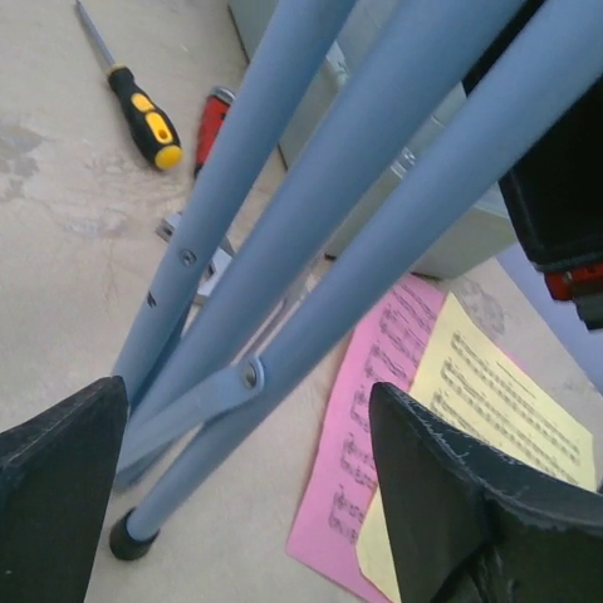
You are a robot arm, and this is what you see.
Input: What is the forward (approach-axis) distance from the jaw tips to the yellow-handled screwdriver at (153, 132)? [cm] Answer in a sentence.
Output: The yellow-handled screwdriver at (153, 132) lies ahead of the gripper tips, along the gripper axis, by 27.2 centimetres.
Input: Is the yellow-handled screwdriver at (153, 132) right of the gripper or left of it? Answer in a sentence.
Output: Measured against the claw, the yellow-handled screwdriver at (153, 132) lies left.
